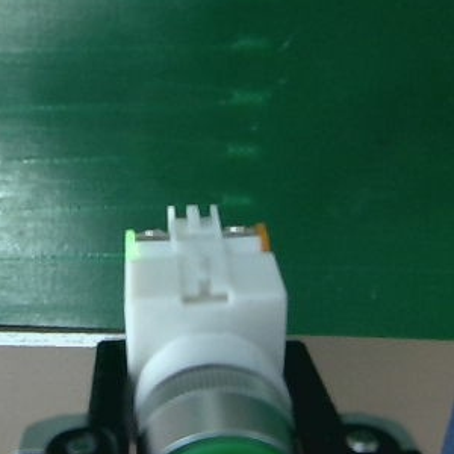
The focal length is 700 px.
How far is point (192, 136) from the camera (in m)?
0.187
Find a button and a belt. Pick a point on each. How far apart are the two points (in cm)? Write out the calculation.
Button: at (205, 357), depth ~ 12.4 cm
Belt: at (294, 40), depth ~ 17.7 cm
Offset across the image ~ 6.8 cm
Depth offset = 17.7 - 12.4 = 5.3 cm
Distance = sqrt(offset across the image**2 + depth offset**2) = sqrt(6.8**2 + 5.3**2) = 8.6 cm
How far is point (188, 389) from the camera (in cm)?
11.9
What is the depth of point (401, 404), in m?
0.312
